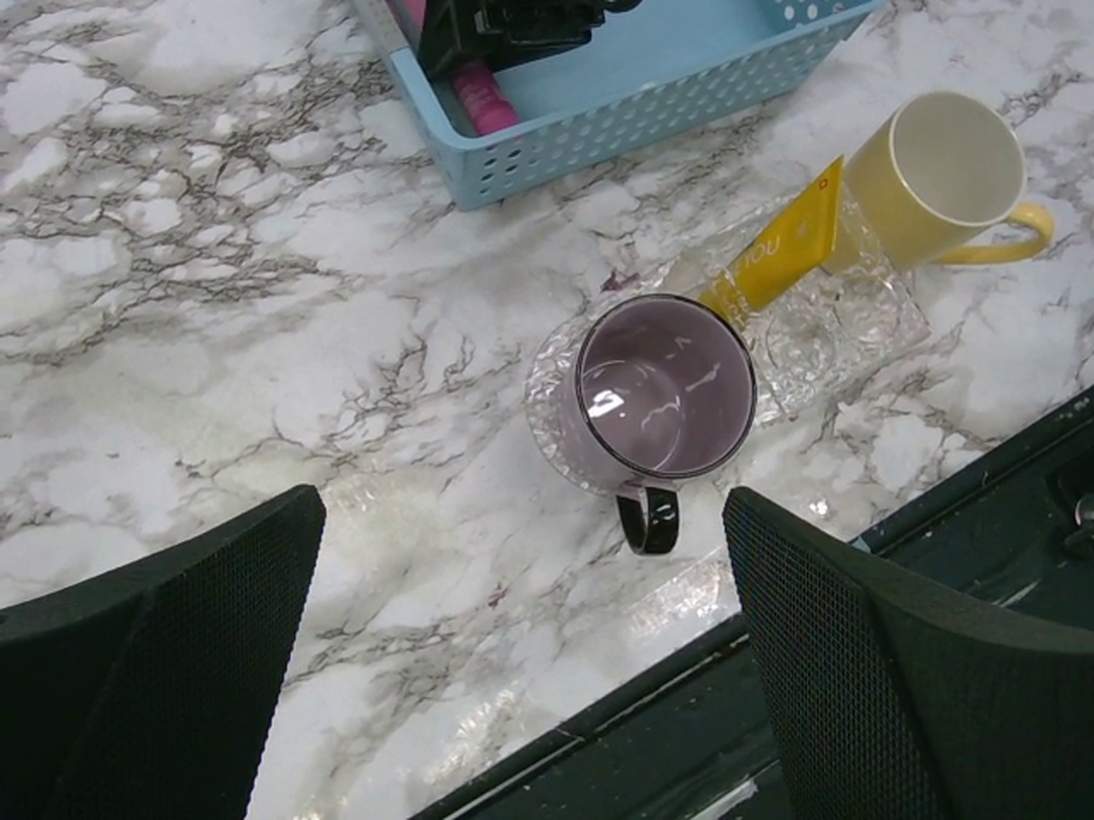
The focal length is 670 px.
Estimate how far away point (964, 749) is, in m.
0.064
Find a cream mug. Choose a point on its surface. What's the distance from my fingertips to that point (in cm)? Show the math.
Where the fingertips would meet: at (522, 503), depth ≈ 14.9 cm
Cream mug: at (941, 175), depth ≈ 39.7 cm
Forward = object depth − fingertip depth = 39.7 − 14.9 = 24.8 cm
Right of the fingertips ≈ 23.9 cm
Down from the fingertips ≈ -16.4 cm
Straight-line distance = √(forward² + right² + down²) = √(24.8² + 23.9² + (-16.4)²) = 38.1 cm
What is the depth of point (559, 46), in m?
0.364
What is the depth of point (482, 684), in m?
0.359
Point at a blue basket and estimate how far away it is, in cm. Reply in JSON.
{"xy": [633, 67], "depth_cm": 45.3}
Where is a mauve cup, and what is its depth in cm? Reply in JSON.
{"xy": [658, 388], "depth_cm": 39.7}
